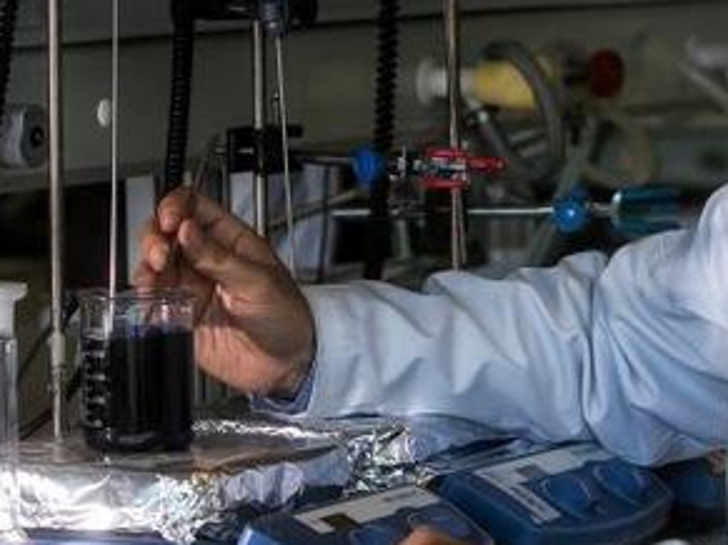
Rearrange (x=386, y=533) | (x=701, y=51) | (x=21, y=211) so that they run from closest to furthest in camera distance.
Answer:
(x=386, y=533)
(x=701, y=51)
(x=21, y=211)

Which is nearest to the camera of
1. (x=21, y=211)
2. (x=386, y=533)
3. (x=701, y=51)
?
(x=386, y=533)

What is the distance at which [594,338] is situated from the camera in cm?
230

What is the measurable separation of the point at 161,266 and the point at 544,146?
0.72 metres

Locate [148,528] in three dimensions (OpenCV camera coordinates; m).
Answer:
(-0.14, 0.16, 1.96)

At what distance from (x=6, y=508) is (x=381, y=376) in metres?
0.37

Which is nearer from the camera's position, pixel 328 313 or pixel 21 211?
pixel 328 313

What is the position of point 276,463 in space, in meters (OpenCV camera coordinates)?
(-0.06, 0.13, 2.00)

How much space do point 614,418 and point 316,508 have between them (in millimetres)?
384

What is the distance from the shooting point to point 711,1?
3316 mm

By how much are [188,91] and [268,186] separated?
0.32 m

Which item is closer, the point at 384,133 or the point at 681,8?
the point at 384,133

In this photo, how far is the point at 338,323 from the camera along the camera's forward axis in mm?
2263

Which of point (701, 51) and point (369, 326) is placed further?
point (701, 51)

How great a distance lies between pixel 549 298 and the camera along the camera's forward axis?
2.32 m

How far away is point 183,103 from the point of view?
235cm

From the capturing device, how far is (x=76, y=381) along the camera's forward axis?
2330 millimetres

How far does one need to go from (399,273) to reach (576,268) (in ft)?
1.30

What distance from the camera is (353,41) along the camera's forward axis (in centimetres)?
278

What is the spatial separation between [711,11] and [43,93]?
1063mm

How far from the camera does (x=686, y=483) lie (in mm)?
2343

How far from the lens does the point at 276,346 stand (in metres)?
2.25

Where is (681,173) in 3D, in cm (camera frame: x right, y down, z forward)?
(40, -12, 380)
